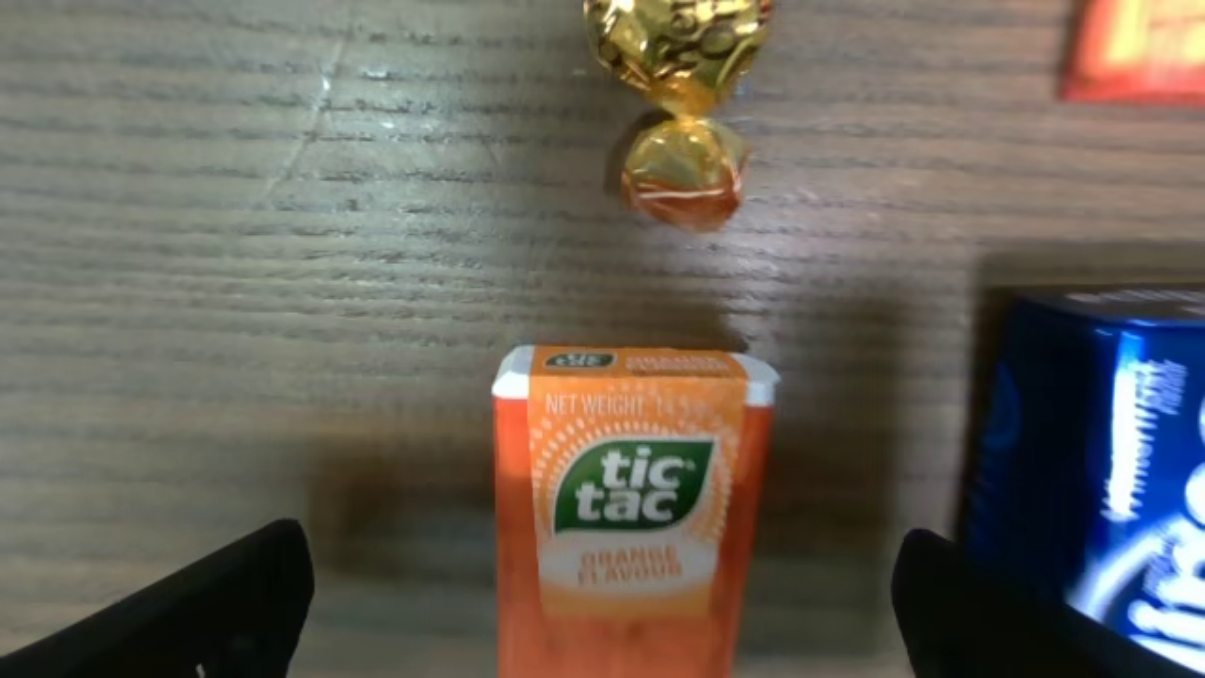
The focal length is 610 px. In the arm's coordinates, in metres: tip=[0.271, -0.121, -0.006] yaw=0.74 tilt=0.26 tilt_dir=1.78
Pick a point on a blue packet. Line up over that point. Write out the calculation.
Blue packet: at (1104, 469)
Going straight down, the gripper lands at: (588, 550)
Gap right in the picture ≈ 0.063 m
Gap up in the picture ≈ 0.024 m
Picture right, in the arm's axes = (cos(yaw), sin(yaw)) = (cos(0.74), sin(0.74)) = (0.738, 0.674)
Picture up, in the arm's axes = (-sin(yaw), cos(yaw)) = (-0.674, 0.738)
Move = gap right × picture right + gap up × picture up = 0.063 × (0.738, 0.674) + 0.024 × (-0.674, 0.738) = (0.030, 0.060) m
Goal = tip + move = (0.271, -0.121) + (0.030, 0.060) = (0.301, -0.061) m
Length of the move = √(0.030² + 0.060²) = 0.067 m
Already lined up (within 0.02 m)? 0.067 ≥ 0.02, so no
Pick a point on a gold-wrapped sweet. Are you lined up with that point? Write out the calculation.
Gold-wrapped sweet: at (680, 104)
Going straight down, the gripper lands at: (588, 550)
Gap right in the picture ≈ 0.011 m
Gap up in the picture ≈ 0.068 m
Picture right, in the arm's axes = (cos(yaw), sin(yaw)) = (cos(0.74), sin(0.74)) = (0.738, 0.674)
Picture up, in the arm's axes = (-sin(yaw), cos(yaw)) = (-0.674, 0.738)
Move = gap right × picture right + gap up × picture up = 0.011 × (0.738, 0.674) + 0.068 × (-0.674, 0.738) = (-0.038, 0.058) m
Goal = tip + move = (0.271, -0.121) + (-0.038, 0.058) = (0.233, -0.063) m
Length of the move = √((-0.038)² + 0.058²) = 0.069 m
Lined up (within 0.02 m)? 0.069 ≥ 0.02, so no
